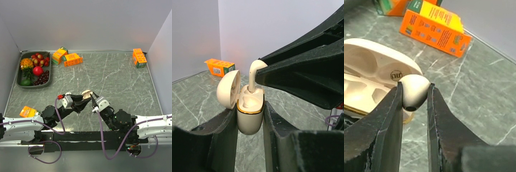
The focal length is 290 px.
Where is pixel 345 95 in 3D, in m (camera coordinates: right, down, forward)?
(-0.045, 0.005, 0.154)

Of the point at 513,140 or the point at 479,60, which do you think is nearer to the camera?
the point at 513,140

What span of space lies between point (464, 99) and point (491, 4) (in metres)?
0.29

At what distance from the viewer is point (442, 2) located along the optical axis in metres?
0.81

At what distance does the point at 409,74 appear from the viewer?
0.15 metres

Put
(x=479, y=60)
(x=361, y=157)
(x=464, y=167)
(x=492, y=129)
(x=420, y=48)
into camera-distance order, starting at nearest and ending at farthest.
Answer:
(x=464, y=167) → (x=361, y=157) → (x=492, y=129) → (x=420, y=48) → (x=479, y=60)

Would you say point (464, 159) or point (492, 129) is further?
point (492, 129)

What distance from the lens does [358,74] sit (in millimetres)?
167

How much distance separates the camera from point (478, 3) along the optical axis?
764 millimetres

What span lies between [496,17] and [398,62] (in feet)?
2.15

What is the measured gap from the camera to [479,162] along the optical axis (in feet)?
0.11

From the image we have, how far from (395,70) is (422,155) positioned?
1.147 ft

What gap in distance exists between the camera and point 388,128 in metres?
0.09

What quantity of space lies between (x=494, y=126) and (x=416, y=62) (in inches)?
8.40

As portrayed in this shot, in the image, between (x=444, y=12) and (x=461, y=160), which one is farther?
(x=444, y=12)

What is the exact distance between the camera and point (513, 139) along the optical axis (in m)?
0.59

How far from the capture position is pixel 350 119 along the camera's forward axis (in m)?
0.15

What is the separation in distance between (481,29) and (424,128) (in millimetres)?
390

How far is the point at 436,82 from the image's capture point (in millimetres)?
619

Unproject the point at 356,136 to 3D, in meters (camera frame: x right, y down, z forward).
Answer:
(-0.021, 0.014, 0.085)

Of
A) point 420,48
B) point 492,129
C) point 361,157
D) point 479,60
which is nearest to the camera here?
point 361,157

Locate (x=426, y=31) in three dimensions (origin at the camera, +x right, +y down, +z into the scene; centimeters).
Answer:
(-1.0, -12.8, 66.5)

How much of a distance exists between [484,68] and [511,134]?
0.615ft
